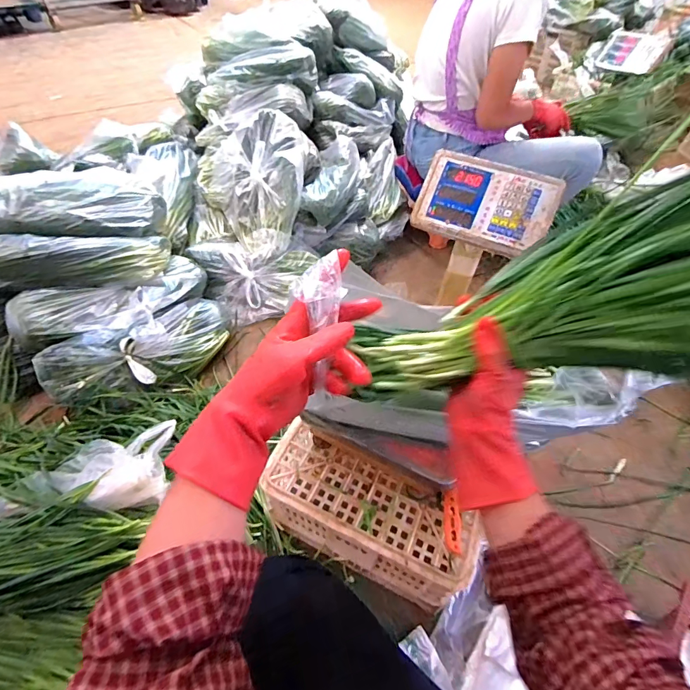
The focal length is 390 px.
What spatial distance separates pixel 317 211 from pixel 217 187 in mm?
340

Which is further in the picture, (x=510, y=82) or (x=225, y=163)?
(x=225, y=163)

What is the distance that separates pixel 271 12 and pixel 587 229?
166.2 centimetres

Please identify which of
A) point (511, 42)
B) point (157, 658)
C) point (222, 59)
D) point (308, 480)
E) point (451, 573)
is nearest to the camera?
point (157, 658)

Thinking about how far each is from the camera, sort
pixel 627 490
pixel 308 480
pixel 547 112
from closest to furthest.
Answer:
pixel 308 480, pixel 627 490, pixel 547 112

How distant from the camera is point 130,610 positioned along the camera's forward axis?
232 millimetres

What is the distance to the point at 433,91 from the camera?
112.1 cm

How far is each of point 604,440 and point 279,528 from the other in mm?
775

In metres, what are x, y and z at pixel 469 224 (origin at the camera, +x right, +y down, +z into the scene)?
(0.228, -0.222, 0.711)

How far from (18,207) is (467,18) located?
1212 mm

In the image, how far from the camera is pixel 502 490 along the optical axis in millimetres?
367

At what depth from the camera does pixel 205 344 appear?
1.039 metres

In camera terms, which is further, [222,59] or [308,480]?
[222,59]

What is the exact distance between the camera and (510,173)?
69.0cm

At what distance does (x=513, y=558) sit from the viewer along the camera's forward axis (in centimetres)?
34.9

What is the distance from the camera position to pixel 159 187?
1.154 metres

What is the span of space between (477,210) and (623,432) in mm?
669

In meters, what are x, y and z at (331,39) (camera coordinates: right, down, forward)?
(-0.050, -1.103, 1.373)

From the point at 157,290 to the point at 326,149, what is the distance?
697 mm

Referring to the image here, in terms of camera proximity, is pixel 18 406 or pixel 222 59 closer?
pixel 18 406

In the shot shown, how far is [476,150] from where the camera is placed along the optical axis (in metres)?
1.160

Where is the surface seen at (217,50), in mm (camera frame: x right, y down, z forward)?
(-458, -1055, 1358)

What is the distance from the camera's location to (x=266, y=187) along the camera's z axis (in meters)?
1.156
